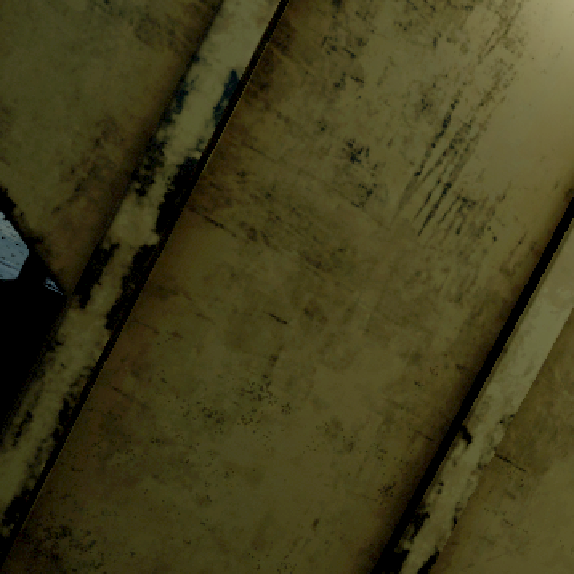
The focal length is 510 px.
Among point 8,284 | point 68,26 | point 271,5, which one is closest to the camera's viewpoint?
point 271,5

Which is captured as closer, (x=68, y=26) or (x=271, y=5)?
(x=271, y=5)

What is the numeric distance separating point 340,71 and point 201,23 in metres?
0.40

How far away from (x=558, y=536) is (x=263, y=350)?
1.16m

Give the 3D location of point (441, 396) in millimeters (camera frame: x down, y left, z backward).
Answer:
(348, -490, -1540)

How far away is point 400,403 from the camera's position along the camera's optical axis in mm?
1548

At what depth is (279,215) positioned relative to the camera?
60.9 inches

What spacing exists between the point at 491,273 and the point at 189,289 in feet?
2.99

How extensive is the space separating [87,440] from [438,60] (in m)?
1.52

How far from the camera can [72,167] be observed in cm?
157

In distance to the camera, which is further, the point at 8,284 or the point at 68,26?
the point at 8,284

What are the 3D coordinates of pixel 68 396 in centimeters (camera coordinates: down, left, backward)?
(31, 59, -151)

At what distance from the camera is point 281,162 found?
1542mm

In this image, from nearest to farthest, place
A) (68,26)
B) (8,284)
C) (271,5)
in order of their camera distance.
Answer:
1. (271,5)
2. (68,26)
3. (8,284)

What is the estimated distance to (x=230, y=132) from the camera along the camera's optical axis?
155cm

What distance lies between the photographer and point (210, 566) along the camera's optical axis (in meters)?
1.59

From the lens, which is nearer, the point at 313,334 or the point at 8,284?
the point at 313,334

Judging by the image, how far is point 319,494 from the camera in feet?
5.15

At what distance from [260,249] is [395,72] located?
651 millimetres

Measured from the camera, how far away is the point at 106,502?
160 cm

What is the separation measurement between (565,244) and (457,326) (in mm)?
401

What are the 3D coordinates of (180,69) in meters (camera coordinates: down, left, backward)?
(-0.60, 0.28, -1.55)

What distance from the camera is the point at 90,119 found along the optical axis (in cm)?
156
